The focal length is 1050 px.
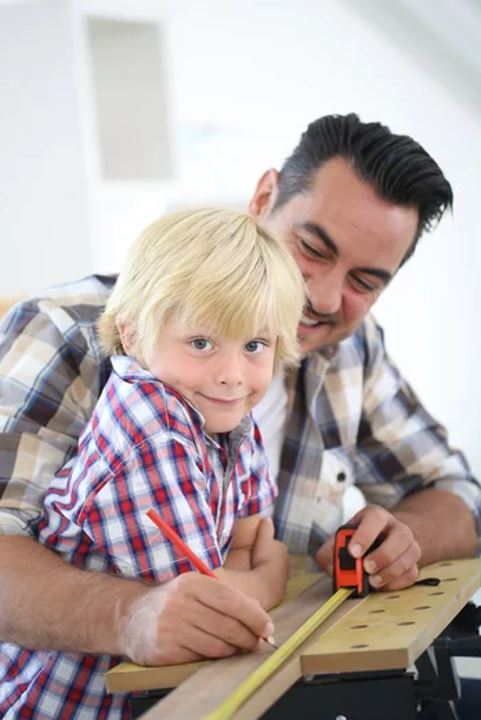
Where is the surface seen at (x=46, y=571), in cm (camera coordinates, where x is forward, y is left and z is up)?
(117, 22, -24)

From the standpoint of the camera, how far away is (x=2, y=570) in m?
1.19

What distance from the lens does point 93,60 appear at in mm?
3340

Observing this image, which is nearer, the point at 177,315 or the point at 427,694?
the point at 427,694

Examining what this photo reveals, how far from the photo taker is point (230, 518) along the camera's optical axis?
1.25 meters

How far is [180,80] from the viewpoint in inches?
166

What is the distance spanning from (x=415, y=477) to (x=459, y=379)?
9.78 ft

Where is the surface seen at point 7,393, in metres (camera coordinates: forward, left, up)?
(1.41, 0.31, -0.04)

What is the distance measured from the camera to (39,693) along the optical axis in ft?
3.88

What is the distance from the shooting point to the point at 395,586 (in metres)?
1.26

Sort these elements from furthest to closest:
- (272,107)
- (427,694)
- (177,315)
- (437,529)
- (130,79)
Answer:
(272,107) > (130,79) > (437,529) > (177,315) > (427,694)

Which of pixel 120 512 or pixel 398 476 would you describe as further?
pixel 398 476

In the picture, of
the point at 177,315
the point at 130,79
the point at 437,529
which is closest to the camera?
the point at 177,315

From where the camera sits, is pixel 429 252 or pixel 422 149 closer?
pixel 422 149

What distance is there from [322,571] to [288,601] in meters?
0.35

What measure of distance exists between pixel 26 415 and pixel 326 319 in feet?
1.61

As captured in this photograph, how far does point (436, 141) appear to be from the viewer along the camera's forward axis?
4468 mm

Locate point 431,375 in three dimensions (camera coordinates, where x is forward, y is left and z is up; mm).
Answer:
(4714, -863, -69)

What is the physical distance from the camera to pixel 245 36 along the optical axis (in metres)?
4.41

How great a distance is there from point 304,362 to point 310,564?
1.09 feet

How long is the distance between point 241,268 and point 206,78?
10.9 ft

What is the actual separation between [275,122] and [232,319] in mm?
3540

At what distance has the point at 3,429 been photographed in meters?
1.37
